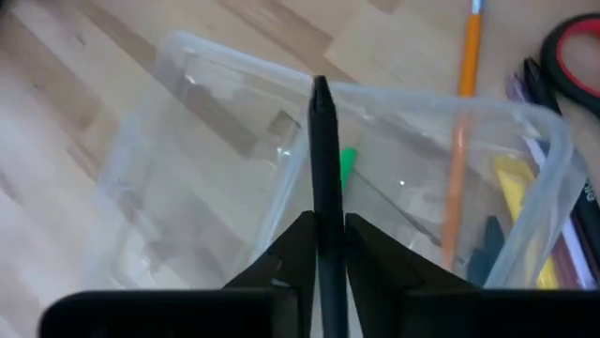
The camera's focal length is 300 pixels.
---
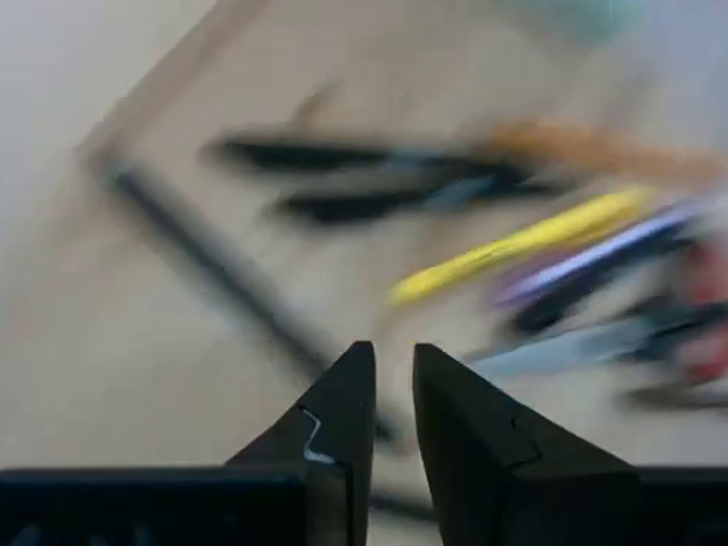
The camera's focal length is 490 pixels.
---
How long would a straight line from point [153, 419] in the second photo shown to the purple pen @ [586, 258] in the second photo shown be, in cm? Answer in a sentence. Point [153, 419] in the second photo shown and the purple pen @ [586, 258] in the second photo shown sit about 19 cm from each other.
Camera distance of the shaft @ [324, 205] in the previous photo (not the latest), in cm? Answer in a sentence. The shaft @ [324, 205] in the previous photo (not the latest) lies at roughly 9 cm from the camera.
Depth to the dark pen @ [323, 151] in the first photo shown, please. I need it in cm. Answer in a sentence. As far as I can tell, the dark pen @ [323, 151] in the first photo shown is 9 cm from the camera.
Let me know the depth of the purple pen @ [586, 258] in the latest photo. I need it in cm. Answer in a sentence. From the lens, the purple pen @ [586, 258] in the latest photo is about 23 cm away.
